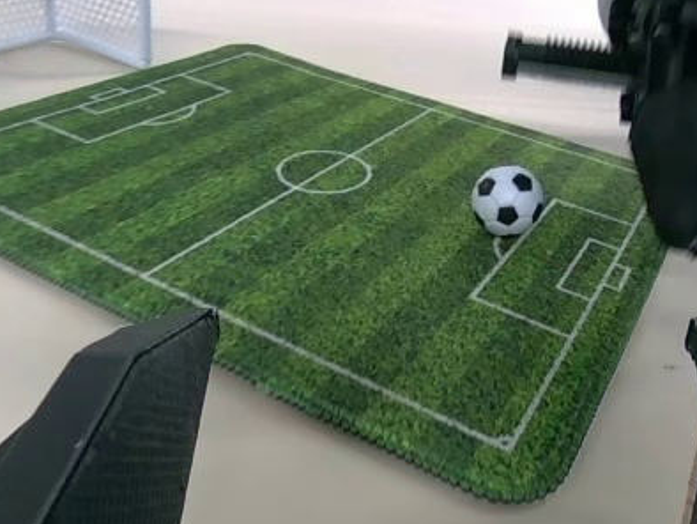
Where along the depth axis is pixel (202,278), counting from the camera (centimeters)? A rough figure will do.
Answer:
19cm
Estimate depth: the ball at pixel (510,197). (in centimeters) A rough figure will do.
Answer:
22cm
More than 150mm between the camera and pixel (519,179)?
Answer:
yep
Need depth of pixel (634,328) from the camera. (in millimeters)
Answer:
193mm
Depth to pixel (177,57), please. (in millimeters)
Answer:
358mm
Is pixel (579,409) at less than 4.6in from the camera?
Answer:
nope
